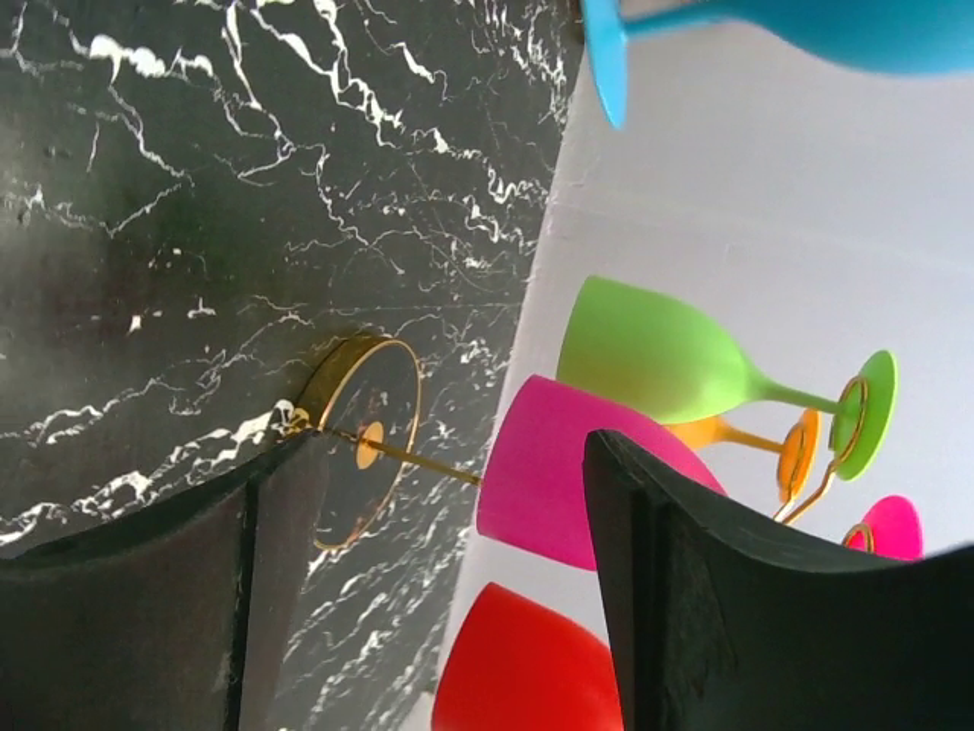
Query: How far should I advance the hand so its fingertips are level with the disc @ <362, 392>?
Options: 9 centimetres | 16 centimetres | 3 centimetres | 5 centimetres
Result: 16 centimetres
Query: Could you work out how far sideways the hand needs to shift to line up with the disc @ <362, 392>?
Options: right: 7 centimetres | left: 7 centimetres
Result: left: 7 centimetres
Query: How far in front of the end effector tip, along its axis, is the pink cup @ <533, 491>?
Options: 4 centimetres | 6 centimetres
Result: 4 centimetres
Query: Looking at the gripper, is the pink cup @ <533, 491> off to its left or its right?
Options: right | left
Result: right
